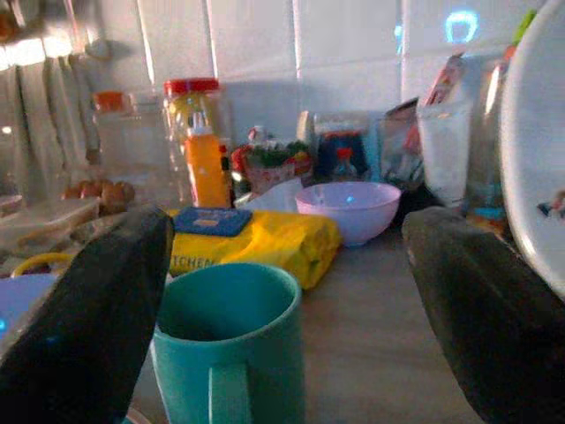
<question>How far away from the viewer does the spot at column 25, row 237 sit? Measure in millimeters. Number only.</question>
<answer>495</answer>
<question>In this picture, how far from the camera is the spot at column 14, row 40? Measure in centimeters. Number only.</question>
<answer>84.7</answer>
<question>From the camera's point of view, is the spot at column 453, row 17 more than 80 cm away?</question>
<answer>No</answer>
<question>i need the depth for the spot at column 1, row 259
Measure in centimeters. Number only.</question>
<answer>44.3</answer>
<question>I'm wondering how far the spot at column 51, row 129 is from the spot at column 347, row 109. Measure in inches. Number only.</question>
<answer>27.4</answer>
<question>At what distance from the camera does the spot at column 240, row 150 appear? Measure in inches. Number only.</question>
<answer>22.2</answer>
